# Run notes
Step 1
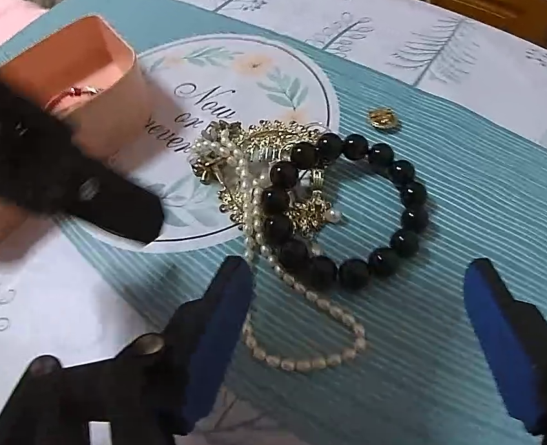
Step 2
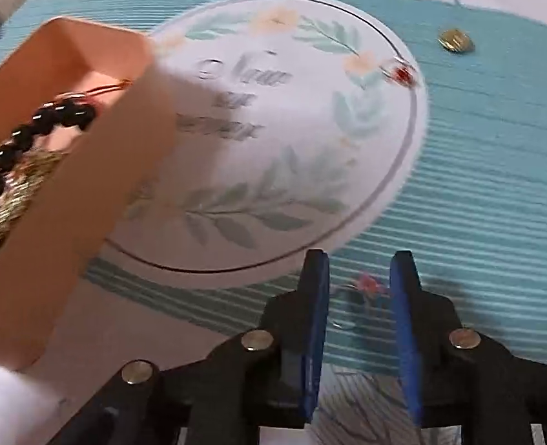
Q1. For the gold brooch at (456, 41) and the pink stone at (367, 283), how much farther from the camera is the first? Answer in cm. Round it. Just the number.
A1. 5

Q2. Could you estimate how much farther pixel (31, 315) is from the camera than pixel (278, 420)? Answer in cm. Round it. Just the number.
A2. 9

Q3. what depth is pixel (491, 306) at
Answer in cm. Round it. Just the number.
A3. 15

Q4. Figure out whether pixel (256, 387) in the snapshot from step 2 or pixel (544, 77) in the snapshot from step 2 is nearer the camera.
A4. pixel (256, 387) in the snapshot from step 2

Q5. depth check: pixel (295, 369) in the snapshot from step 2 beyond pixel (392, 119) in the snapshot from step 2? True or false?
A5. false

